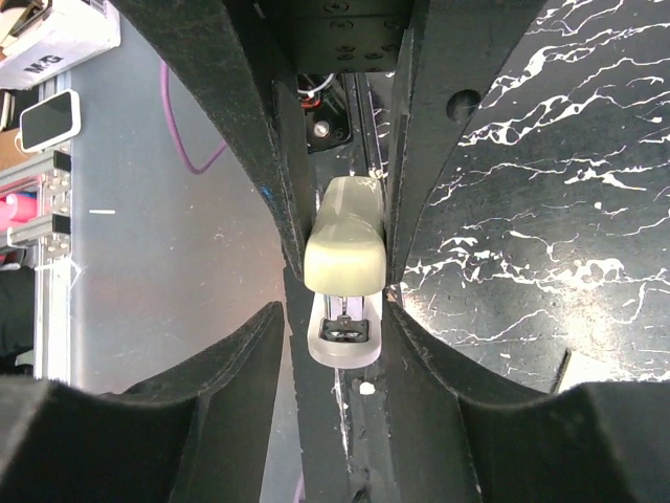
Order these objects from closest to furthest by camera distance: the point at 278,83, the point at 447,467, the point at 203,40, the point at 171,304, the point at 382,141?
the point at 447,467
the point at 203,40
the point at 278,83
the point at 382,141
the point at 171,304

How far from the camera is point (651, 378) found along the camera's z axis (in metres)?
0.345

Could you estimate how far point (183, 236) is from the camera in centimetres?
56.4

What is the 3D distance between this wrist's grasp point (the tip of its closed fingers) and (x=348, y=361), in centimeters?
2.3

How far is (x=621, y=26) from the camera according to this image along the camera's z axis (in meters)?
0.389

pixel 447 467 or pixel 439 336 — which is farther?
pixel 439 336

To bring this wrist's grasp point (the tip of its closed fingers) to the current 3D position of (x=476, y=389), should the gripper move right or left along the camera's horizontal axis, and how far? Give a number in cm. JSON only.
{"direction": "right", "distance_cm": 2.6}

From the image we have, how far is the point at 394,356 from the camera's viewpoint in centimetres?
11.5

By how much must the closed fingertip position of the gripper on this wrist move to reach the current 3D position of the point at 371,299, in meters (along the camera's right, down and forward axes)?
(0.015, -0.003, 0.008)

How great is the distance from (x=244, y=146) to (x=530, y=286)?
35.4cm

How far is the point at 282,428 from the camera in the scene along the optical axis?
472mm

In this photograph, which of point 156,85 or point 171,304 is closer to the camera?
point 171,304

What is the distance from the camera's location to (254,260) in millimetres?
514

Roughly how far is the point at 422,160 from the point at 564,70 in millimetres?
387

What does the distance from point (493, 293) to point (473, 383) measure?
13.86 inches

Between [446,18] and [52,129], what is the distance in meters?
0.811

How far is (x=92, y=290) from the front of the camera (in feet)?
2.041

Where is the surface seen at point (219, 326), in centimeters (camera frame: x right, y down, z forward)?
(-14.8, 9.0, 52.3)

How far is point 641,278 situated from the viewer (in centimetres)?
35.7

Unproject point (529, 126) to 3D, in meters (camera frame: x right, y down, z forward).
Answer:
(0.194, -0.130, 0.409)

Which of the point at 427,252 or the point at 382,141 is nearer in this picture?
the point at 427,252

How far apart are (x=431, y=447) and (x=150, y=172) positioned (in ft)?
2.055

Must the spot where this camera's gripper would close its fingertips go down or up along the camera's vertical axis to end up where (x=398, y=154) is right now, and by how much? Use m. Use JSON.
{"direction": "up", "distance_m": 0.048}

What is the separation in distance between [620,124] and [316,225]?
372mm

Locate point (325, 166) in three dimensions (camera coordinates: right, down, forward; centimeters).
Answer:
(-1.3, -10.8, 49.5)

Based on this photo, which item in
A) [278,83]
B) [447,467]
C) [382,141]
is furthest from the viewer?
[382,141]

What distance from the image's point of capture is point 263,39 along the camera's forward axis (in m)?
0.103
